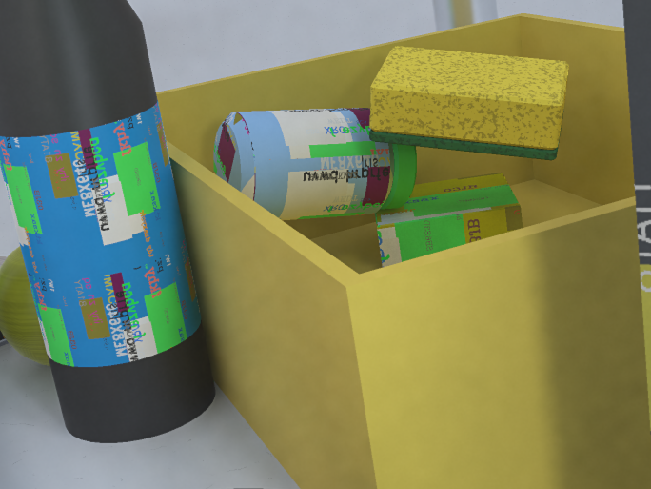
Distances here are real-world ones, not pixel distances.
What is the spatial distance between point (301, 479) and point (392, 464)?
0.104 m

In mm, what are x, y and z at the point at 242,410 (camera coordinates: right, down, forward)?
(-40, 79, 564)

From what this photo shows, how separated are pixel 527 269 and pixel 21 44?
242 millimetres

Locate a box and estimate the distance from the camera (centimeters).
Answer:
(447, 216), 71.0 centimeters

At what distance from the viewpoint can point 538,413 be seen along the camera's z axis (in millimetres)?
411

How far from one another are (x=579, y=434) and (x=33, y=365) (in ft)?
1.164

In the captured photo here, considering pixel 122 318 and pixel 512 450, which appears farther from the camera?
pixel 122 318

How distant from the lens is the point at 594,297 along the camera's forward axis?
1.337 feet

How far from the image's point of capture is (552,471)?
16.52 inches

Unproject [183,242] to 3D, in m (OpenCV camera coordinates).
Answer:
(-0.068, -0.001, 0.565)

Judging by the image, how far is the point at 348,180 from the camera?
69.1 centimetres

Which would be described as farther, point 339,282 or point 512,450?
point 512,450

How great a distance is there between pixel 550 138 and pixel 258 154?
0.163 m

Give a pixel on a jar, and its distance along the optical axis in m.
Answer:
(313, 163), 0.680 m

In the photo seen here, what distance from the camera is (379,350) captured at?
38.1 centimetres

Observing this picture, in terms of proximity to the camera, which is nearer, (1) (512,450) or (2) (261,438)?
(1) (512,450)

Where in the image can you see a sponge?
(469,102)

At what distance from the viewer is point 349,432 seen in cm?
40.7

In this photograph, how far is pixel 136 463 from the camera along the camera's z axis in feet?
1.766

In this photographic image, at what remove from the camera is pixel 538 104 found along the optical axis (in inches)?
25.36
